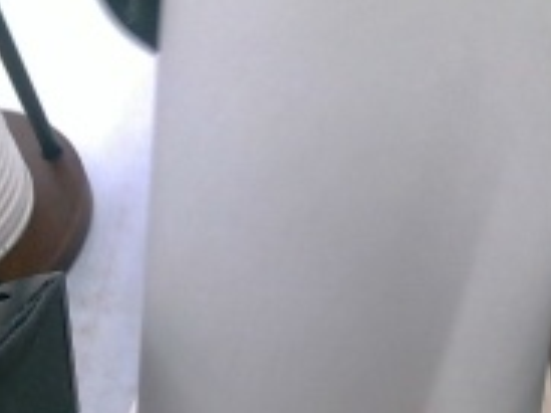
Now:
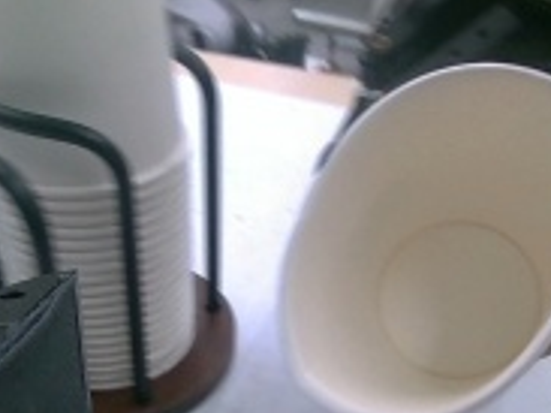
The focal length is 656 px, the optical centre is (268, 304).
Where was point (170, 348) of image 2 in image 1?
[4, 220]
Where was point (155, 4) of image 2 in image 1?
out of view
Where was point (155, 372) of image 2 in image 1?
out of view
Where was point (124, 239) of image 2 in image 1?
out of view
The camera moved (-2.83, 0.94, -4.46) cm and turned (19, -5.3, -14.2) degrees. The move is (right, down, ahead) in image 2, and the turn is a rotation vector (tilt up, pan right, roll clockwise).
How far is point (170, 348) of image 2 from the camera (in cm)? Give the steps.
Same point in image 1: (4, 220)
Lens distortion: small
Corrected for the turn = (4, 220) rotated by (-19, 5.3, 14.2) degrees = (73, 383)
Shift in x = 73 - 170 = -97 px
Pixels from centre = 73 - 268 = -195 px
Depth = (focal length * move right - pixels from centre * move ahead) / shift = (656 * (-2.83) - (-195) * (-4.46)) / (-97) = (-1856.48 - 869.7) / (-97) = -2726.18 / (-97) = 28.1 cm
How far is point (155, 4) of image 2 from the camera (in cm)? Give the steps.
Same point in image 1: out of view, so can't triangulate
Estimated depth ≈ 20.6 cm
